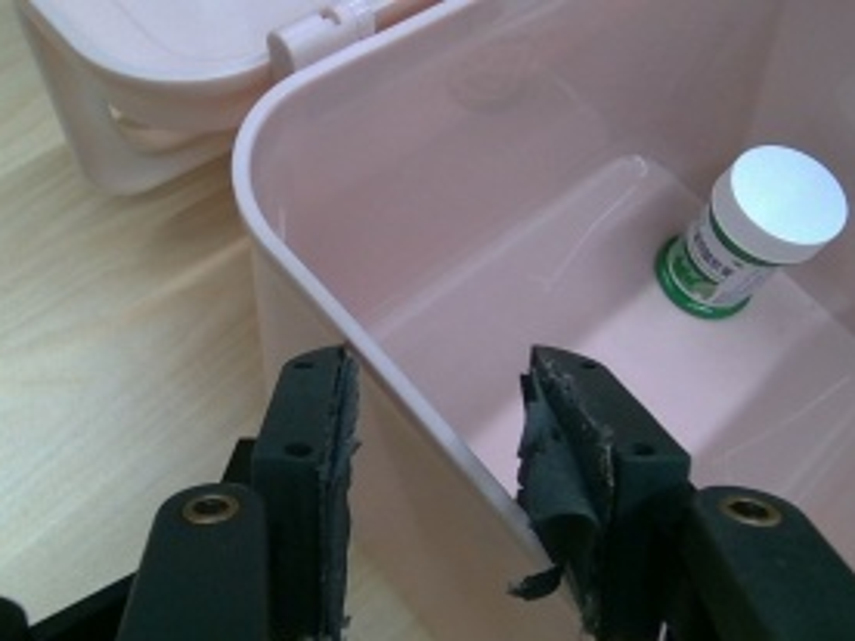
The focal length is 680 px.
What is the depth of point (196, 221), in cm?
25.4
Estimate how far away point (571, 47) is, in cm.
18.3
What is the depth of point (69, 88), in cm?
18.4
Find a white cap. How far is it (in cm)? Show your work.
Position in the image: (779, 199)
Endpoints: (736, 161), (821, 247)
Size in pixels = sqrt((821 - 736)^2 + (247 - 161)^2) = 121 px
Physical size ≈ 3.9 cm
Distance = focal length * physical size / size in pixels = 680 * 3.9 / 121 = 21.9 cm
